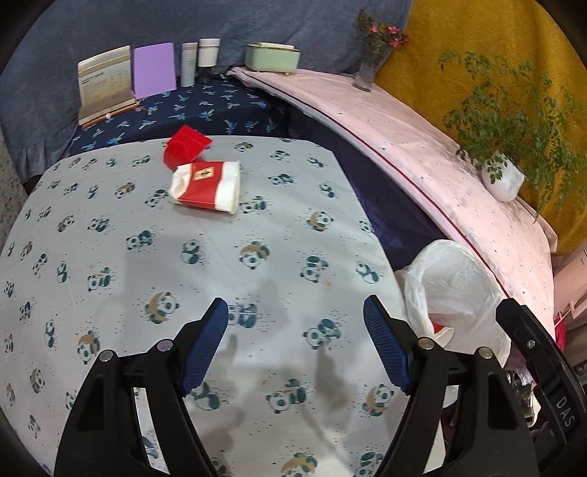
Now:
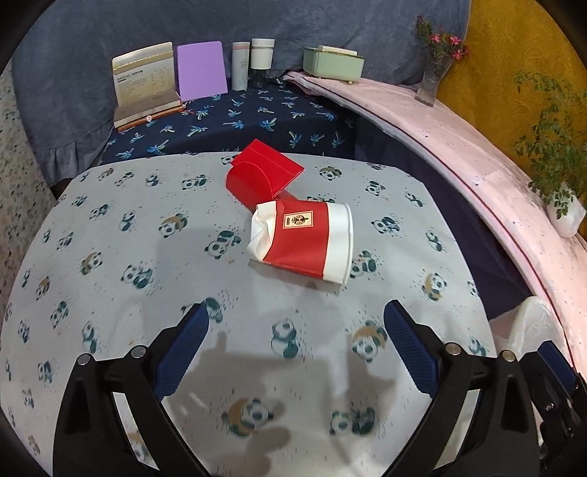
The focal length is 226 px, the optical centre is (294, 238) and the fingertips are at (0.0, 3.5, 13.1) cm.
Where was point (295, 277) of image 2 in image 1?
[202, 213]
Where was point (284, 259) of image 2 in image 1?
[191, 198]
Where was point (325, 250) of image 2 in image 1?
[217, 189]
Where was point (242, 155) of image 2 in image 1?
[174, 137]
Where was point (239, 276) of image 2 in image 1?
[164, 215]
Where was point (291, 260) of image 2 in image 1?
[195, 198]
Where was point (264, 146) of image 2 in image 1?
[189, 129]
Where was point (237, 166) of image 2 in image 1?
[169, 145]
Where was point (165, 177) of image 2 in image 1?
[120, 159]
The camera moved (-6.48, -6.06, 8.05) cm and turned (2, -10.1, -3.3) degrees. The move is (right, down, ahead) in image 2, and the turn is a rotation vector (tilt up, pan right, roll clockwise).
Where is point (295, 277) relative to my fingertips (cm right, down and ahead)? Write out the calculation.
In image 1: (202, 213)
Lens distortion: small
Without the rotation = (202, 213) rotated by (-2, 10.1, 3.3) degrees = (247, 218)
Shift in y = 218 - 277 = -59 px
Pixels from centre = 218 - 238 = -20 px
Depth = (focal length * move down - pixels from centre * move ahead) / shift = (226 * (-6.06) - (-20) * 8.05) / (-59) = (-1369.56 - (-161)) / (-59) = -1208.56 / (-59) = 20.5 cm
Right of the camera = (x - centre x) * depth / focal length = (295 - 294) * 20.5 / 226 = 0.1 cm
Down from the camera = (y - centre y) * depth / focal length = (277 - 238) * 20.5 / 226 = 3.5 cm
From the fingertips = (right, down, depth) - fingertips = (0.1, 3.5, 20.5) - (0.0, 3.5, 13.1) = (0.1, 0.0, 7.4) cm
Would closing now pinch that exact spot? no
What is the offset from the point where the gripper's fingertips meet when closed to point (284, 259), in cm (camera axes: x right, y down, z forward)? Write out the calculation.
In image 1: (191, 198)
Lens distortion: too large to triangulate
Depth by eye ~ 17.5 cm
Right of the camera = (x - centre x) * depth / focal length = (284 - 294) * 17.5 / 226 = -0.8 cm
Down from the camera = (y - centre y) * depth / focal length = (259 - 238) * 17.5 / 226 = 1.6 cm
From the fingertips = (right, down, depth) - fingertips = (-0.8, 1.6, 17.5) - (0.0, 3.5, 13.1) = (-0.8, -1.9, 4.4) cm
Would closing now pinch that exact spot? no
